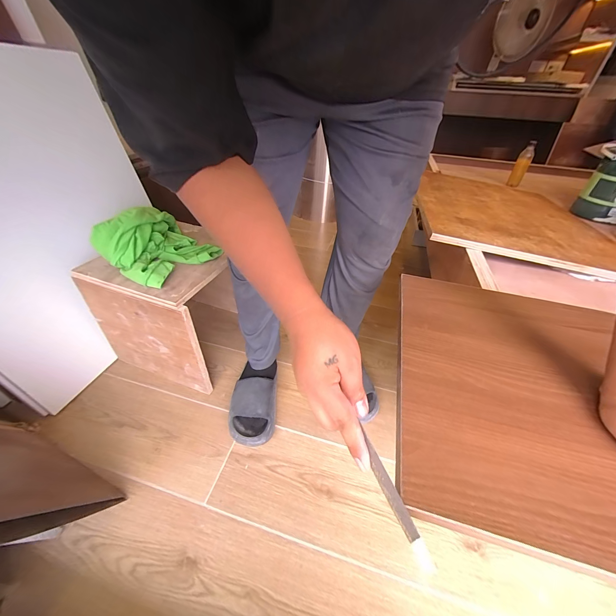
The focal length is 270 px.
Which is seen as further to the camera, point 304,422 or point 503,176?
point 503,176

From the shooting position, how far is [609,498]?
0.773 ft

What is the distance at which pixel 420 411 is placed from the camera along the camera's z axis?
0.291 meters

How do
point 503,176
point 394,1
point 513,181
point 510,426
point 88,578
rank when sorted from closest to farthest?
point 394,1 < point 510,426 < point 88,578 < point 513,181 < point 503,176

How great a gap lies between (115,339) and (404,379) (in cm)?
76.8

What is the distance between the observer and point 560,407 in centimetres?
30.3

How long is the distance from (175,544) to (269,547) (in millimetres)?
176

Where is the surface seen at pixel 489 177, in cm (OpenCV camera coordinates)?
(96.2, -68.9, 141.6)

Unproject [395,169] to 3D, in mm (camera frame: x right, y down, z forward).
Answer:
(141, -225, 433)

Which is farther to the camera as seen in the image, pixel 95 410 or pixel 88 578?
pixel 95 410

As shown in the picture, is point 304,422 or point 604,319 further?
point 304,422

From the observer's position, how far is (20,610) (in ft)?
1.421

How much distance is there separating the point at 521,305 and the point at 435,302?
0.154 m

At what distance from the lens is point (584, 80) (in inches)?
68.32

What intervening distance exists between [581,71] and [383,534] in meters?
2.872

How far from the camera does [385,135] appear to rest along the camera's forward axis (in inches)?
16.50

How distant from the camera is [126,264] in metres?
0.591

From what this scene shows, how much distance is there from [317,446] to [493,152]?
2.485 metres

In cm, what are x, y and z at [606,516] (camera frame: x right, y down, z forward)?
(25.1, 17.5, 22.5)

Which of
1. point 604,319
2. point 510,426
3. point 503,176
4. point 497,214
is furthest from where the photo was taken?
point 503,176

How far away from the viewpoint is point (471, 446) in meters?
0.266

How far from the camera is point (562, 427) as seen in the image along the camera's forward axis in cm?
28.2

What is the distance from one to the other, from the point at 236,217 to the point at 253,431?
1.746 feet
